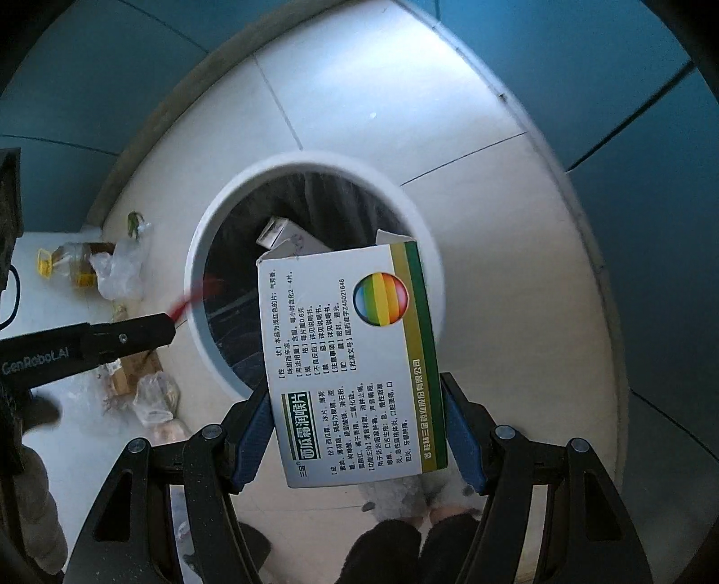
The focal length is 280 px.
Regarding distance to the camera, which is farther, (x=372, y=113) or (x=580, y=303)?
(x=372, y=113)

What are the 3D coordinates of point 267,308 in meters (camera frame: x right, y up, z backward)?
(-0.032, -0.003, -0.095)

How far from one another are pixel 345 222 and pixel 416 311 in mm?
181

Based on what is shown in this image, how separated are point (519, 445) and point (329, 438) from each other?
60 millimetres

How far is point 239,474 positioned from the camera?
61 millimetres

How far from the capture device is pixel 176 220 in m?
0.552

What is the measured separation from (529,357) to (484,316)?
0.104 metres

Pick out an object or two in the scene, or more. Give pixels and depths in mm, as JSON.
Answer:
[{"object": "blurred red scrap", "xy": [197, 296], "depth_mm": 244}, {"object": "medicine box", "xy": [354, 359], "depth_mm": 92}]

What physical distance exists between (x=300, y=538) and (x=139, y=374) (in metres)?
0.633

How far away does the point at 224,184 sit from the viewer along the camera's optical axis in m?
0.500

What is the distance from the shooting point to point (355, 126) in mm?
414

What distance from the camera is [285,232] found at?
251 millimetres

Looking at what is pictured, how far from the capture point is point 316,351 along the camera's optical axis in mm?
91

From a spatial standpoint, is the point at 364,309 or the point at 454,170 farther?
the point at 454,170

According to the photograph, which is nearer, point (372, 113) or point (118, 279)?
point (372, 113)

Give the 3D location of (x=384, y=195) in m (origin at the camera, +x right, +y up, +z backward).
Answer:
(0.016, 0.070, -0.178)

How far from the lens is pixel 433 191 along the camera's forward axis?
395mm

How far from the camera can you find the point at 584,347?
349mm
